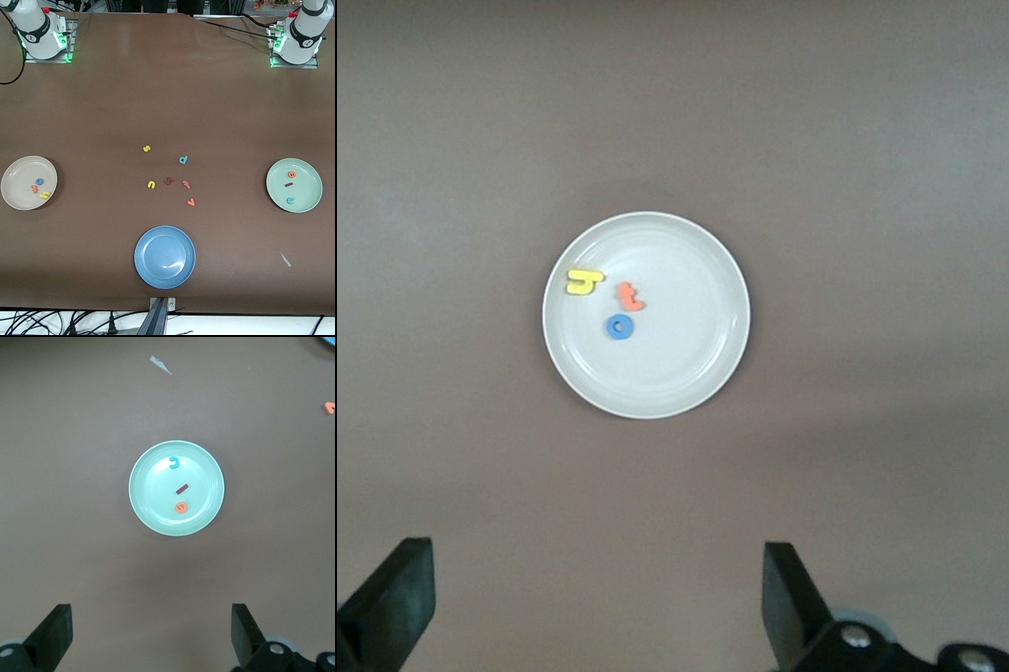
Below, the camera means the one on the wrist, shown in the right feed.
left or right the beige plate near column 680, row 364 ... Right
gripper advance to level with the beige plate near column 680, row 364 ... 0.399 meters
